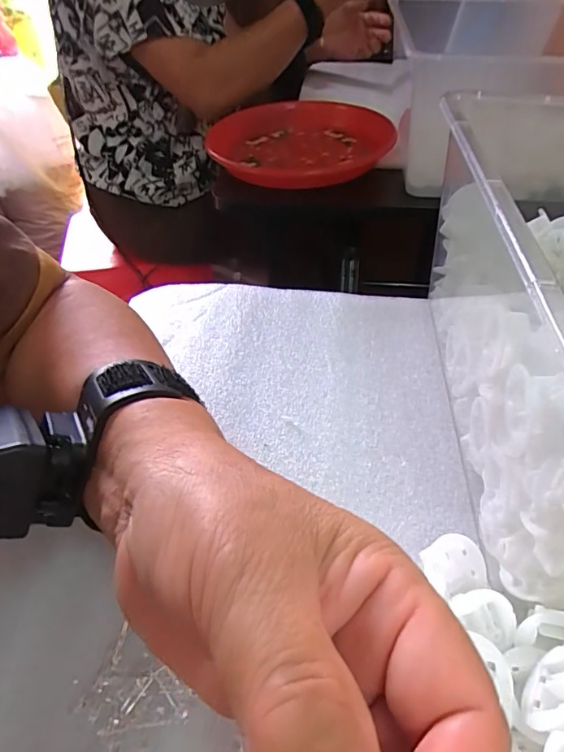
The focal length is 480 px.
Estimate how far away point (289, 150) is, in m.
0.617
